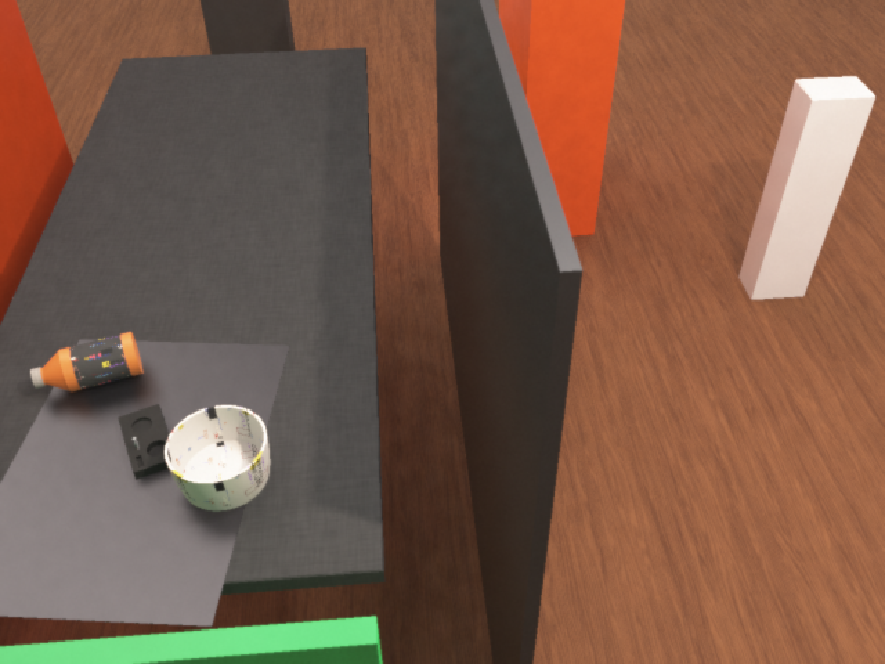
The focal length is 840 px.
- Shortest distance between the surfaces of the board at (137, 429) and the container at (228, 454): 0.3 inches
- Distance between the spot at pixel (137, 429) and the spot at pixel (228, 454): 5.7 inches
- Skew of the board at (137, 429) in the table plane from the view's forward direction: 25°
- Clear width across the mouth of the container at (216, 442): 5.0 inches
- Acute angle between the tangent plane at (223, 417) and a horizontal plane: 88°
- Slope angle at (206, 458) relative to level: 0°
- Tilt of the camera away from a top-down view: 48°
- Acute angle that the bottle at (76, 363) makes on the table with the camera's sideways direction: 21°
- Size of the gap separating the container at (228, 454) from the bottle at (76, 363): 6.9 inches
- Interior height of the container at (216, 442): 2.5 inches
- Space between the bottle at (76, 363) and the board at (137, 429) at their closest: 2.9 inches
